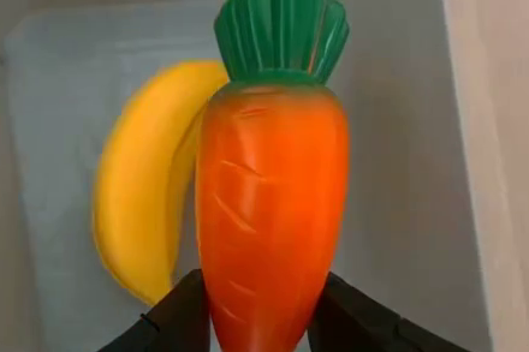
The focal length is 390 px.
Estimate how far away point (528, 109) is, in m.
0.207
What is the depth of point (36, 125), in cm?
16.7
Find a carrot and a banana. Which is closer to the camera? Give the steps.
Carrot: pixel (272, 169), depth ≈ 7.9 cm
Banana: pixel (152, 144), depth ≈ 14.4 cm
Comparison: 7.9 < 14.4
Closer: carrot
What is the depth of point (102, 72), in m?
0.171
